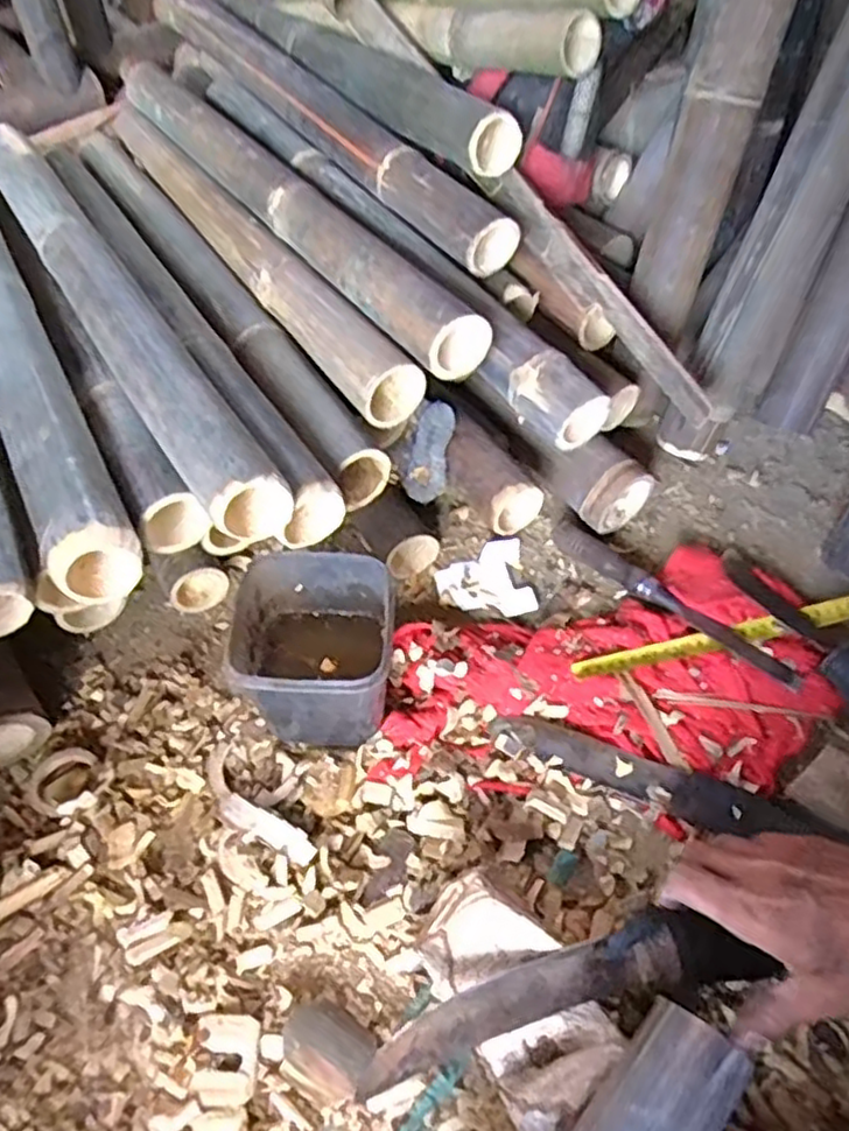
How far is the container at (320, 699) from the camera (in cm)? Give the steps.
Edge pixels: (309, 551), (310, 746)
Actual size ≈ 15.1 cm
Apparent size = √((310 - 309)² + (746 - 551)²) = 195 px
Focal length ≈ 780 px
Depth = focal length · actual size / apparent size = 780 · 15.1 / 195 = 60.4 cm
